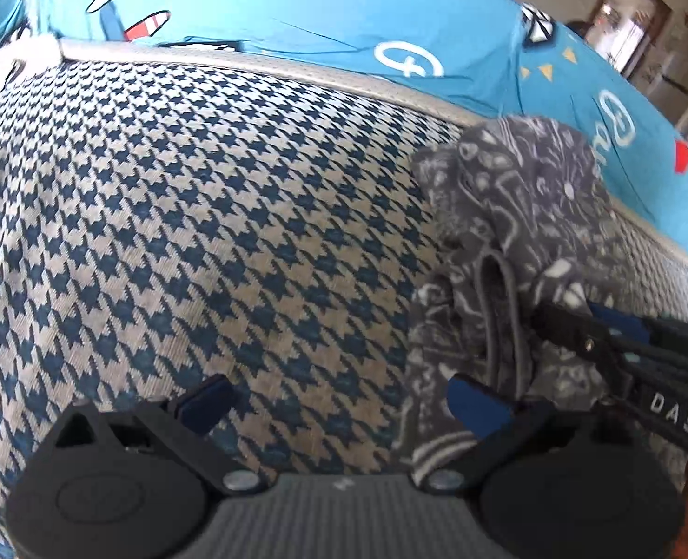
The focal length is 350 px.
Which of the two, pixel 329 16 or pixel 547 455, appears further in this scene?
pixel 329 16

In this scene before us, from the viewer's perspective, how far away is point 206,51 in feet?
1.01

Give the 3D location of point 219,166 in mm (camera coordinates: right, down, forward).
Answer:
(-88, -81, 227)

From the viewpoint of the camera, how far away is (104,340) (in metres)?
0.14

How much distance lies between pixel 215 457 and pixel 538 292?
154mm

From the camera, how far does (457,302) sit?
183 mm

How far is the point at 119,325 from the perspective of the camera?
5.89 inches

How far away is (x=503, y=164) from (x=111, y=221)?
0.791ft

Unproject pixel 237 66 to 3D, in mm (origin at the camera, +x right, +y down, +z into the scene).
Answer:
(-114, -232, 311)

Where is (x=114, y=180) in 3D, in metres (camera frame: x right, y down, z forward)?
(-0.161, -0.072, 0.198)

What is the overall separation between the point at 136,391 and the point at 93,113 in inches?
10.40

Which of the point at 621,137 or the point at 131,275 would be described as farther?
the point at 621,137

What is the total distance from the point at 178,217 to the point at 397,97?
0.27 metres

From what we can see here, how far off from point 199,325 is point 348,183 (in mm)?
146

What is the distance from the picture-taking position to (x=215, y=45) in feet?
1.06

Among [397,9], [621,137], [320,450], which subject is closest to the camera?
[320,450]

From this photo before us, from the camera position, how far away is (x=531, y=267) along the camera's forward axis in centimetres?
15.6

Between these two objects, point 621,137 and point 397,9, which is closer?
point 397,9

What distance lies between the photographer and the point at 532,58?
1.001 feet

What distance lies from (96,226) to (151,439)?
0.538ft

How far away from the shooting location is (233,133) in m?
0.25

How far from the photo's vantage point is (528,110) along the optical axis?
34.4cm

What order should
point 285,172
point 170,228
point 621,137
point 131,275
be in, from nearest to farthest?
point 131,275 → point 170,228 → point 285,172 → point 621,137
